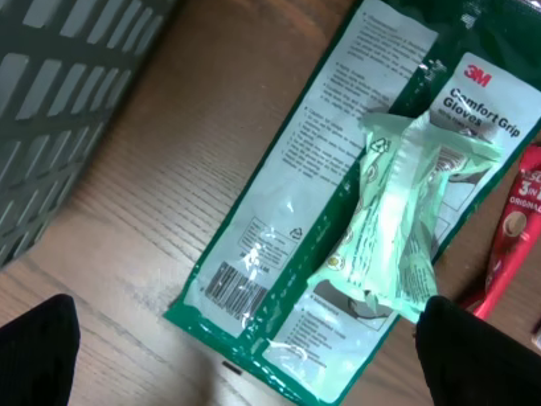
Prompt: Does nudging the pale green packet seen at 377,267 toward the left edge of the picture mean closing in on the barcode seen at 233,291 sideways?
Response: Yes

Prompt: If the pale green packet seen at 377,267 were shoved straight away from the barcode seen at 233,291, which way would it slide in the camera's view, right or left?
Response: Right

